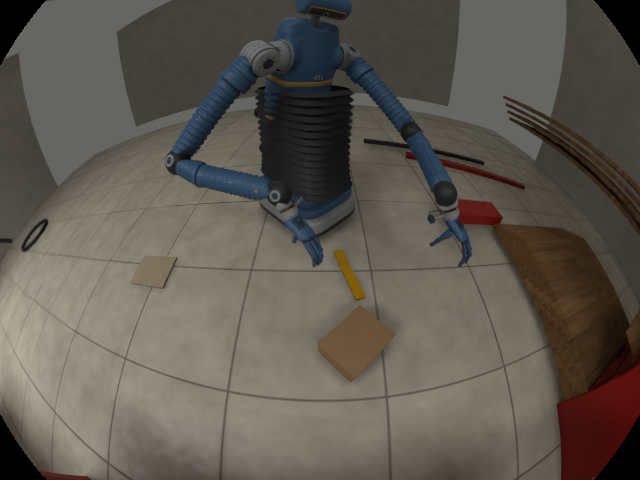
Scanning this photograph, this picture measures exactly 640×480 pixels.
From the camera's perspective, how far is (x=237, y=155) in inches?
83.07

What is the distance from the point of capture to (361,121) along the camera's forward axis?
2982 millimetres

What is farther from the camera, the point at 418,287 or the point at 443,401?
the point at 418,287

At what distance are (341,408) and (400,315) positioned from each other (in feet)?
1.54

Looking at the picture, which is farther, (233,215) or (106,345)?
(233,215)

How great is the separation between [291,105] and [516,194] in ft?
7.95

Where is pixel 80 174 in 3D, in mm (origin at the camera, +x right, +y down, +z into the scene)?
(-5872, -1606, 2866)

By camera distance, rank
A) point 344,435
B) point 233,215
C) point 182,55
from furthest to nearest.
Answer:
point 182,55, point 233,215, point 344,435

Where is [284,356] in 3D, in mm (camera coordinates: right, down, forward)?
(-139, 457, 771)

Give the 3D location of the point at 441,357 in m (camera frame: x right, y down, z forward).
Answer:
(0.508, 0.491, 0.729)

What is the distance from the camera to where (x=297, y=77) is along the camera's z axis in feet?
2.38

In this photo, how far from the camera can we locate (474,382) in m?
0.62

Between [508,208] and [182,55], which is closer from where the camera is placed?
[508,208]

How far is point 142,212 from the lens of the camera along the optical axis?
4.831 feet

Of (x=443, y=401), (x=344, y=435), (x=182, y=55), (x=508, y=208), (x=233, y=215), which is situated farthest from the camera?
(x=182, y=55)

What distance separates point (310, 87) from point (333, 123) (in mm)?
197

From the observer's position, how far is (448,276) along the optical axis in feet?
3.34

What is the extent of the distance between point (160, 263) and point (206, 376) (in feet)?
2.47

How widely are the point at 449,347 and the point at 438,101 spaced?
767.4 centimetres

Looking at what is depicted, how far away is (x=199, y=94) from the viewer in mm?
5356

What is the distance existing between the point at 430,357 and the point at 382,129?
286.3 cm

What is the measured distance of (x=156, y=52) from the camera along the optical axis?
388.4 cm

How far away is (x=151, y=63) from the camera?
4.12 meters
